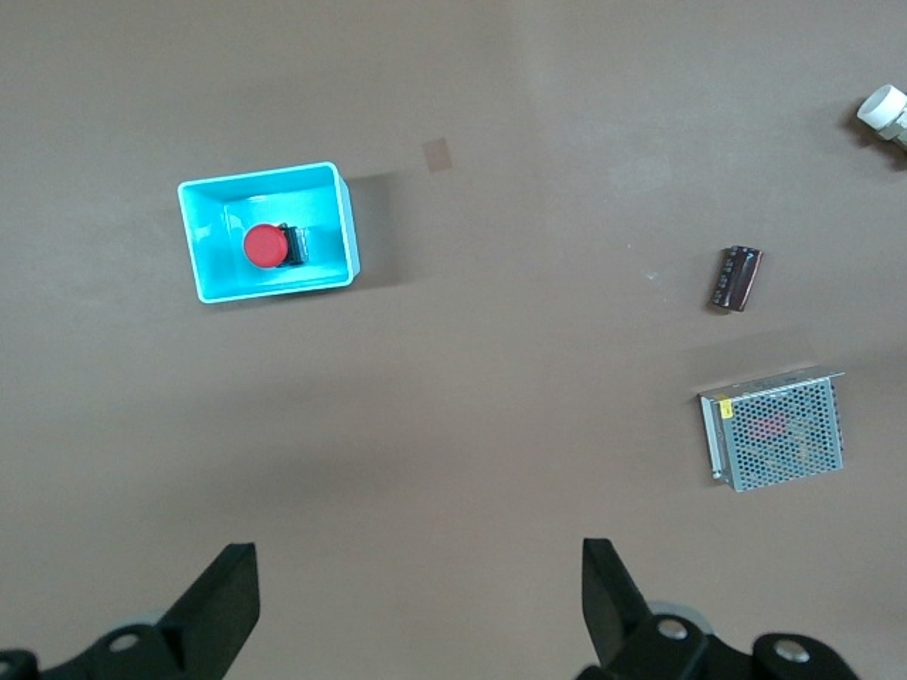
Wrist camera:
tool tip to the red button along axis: 32.8 centimeters
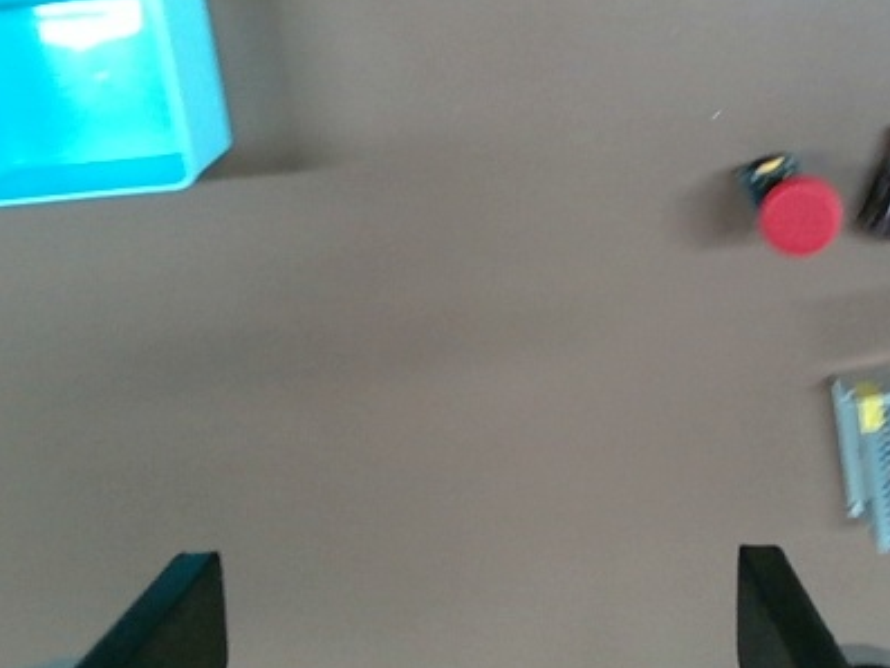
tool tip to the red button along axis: 25.8 centimeters
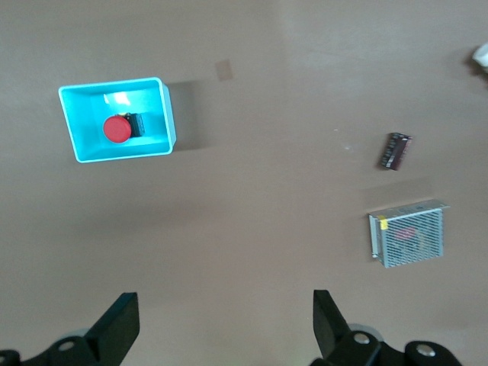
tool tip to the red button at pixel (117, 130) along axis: 26.4 centimeters
